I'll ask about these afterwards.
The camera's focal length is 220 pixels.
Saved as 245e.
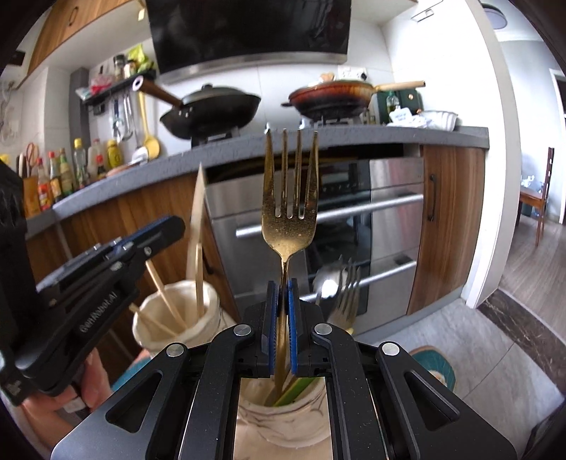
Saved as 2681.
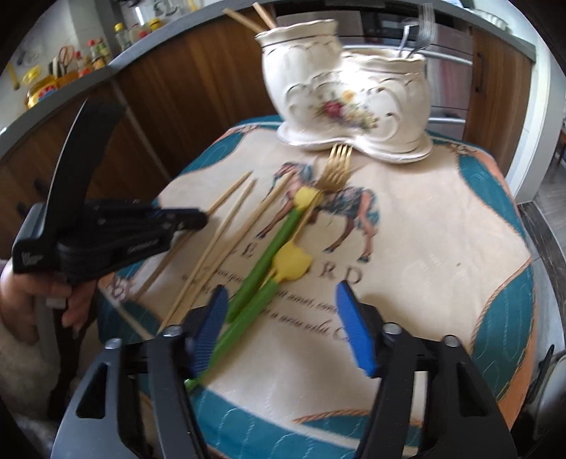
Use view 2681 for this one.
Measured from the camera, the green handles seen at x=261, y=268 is 157 millimeters away.
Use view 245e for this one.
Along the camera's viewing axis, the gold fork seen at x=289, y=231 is 139 millimeters out.
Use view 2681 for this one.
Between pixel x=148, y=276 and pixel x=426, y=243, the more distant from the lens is pixel x=148, y=276.
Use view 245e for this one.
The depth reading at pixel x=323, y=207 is 498 millimeters.
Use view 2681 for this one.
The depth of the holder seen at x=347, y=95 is 160 millimeters.
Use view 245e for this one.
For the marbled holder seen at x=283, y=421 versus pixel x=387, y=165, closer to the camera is the marbled holder seen at x=283, y=421.
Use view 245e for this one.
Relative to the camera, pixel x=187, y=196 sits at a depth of 428 millimeters.
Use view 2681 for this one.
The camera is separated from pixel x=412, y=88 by 126 millimeters.
